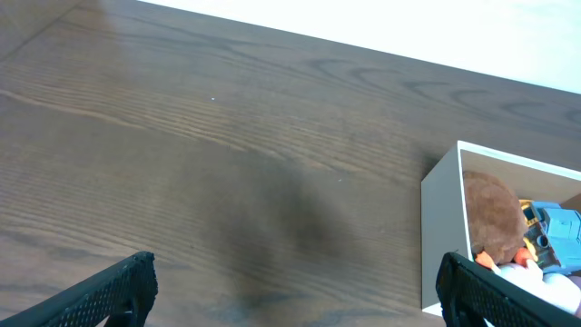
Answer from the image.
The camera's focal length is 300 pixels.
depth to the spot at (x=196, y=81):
52.3cm.
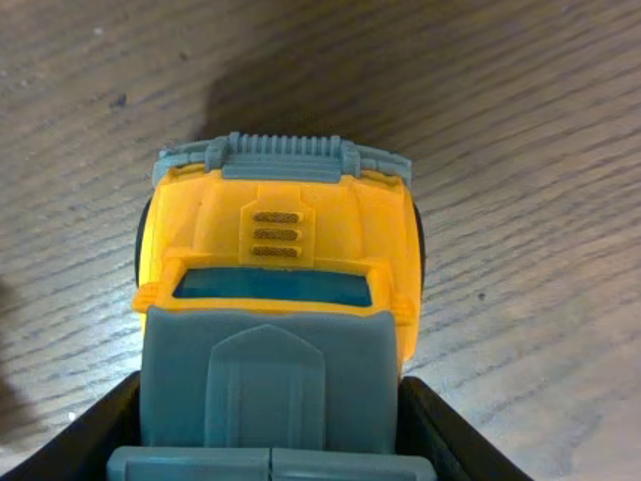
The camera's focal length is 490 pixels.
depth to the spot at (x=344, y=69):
12.5cm.
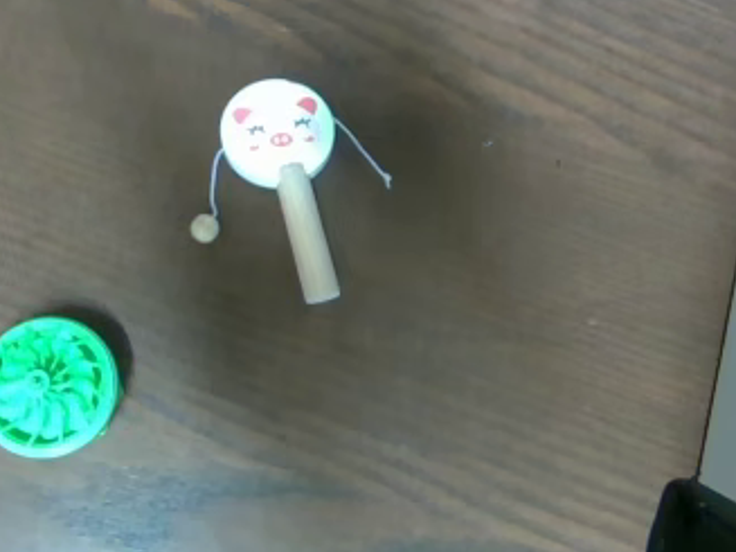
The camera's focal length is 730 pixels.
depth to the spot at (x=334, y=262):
31.8cm.
